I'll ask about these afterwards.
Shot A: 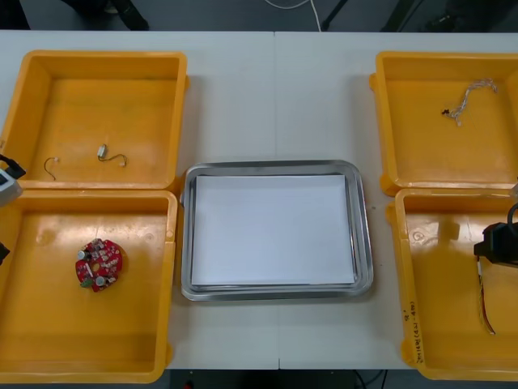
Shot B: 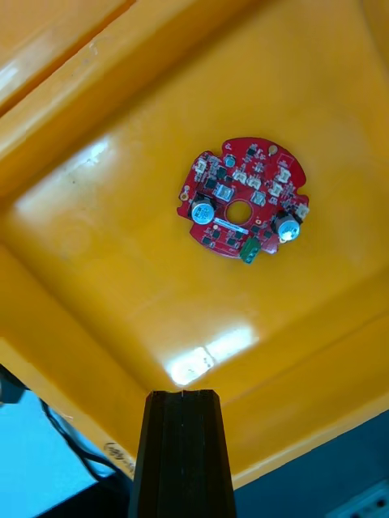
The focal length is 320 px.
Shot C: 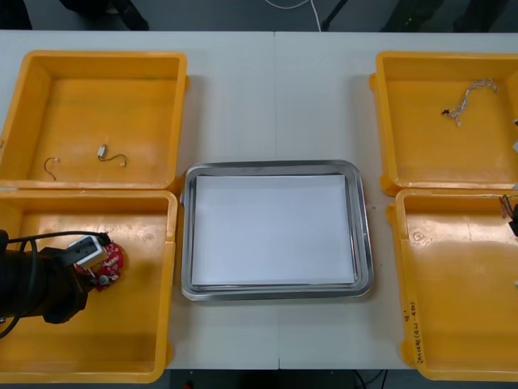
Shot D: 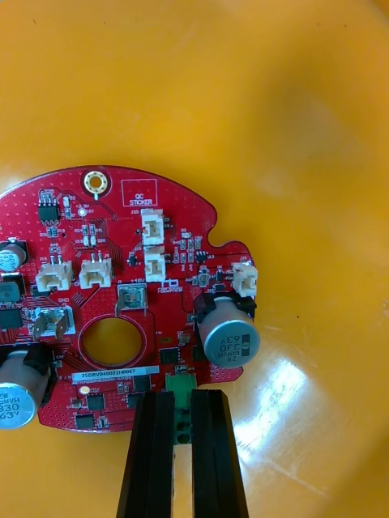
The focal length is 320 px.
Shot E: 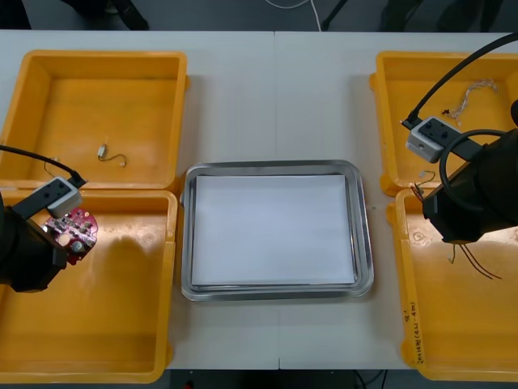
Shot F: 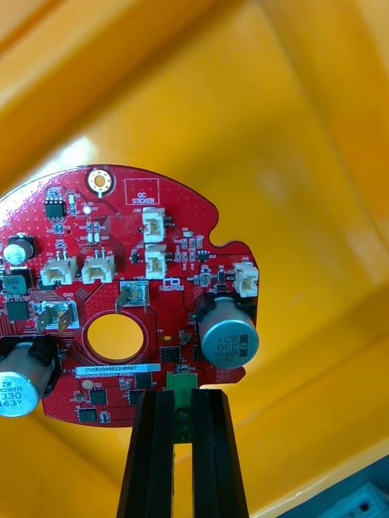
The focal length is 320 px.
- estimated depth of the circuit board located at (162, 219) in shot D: 87 millimeters
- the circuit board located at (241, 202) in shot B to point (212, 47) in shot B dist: 103 millimeters
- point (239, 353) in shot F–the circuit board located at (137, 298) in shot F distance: 36 millimeters
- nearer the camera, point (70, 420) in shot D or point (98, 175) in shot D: Point (98, 175) in shot D
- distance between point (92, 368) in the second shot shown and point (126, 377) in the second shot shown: 41 millimeters
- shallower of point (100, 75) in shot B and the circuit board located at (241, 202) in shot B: Point (100, 75) in shot B
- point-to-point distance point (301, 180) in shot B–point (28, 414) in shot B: 316 millimeters
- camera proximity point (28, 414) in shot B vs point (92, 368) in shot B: Point (92, 368) in shot B
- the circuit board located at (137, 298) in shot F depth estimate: 103 millimeters
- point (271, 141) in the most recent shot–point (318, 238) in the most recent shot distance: 76 millimeters
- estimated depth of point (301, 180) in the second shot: 224 millimeters
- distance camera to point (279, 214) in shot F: 214 millimeters
